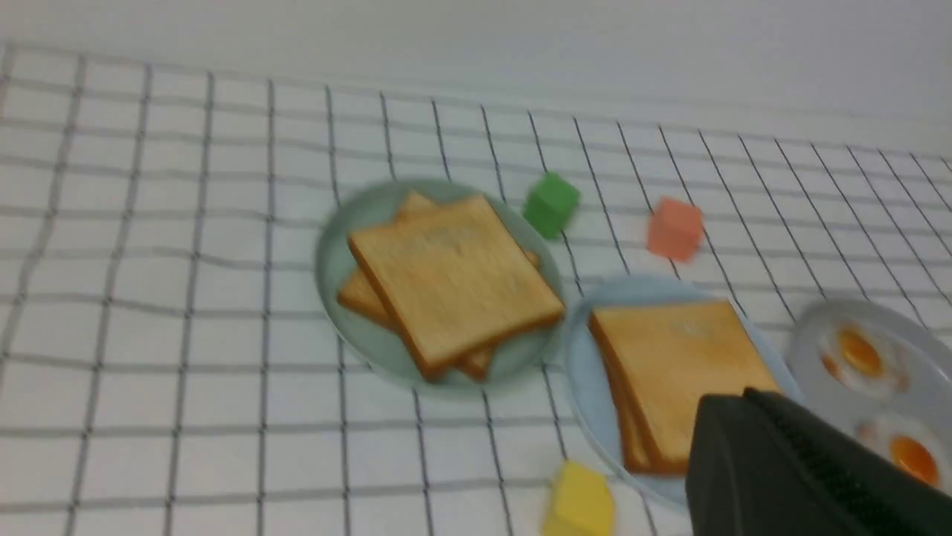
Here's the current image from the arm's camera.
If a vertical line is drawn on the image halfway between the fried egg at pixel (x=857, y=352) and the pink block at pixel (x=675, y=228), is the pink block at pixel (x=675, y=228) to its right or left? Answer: left
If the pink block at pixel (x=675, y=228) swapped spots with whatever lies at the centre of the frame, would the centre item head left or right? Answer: right
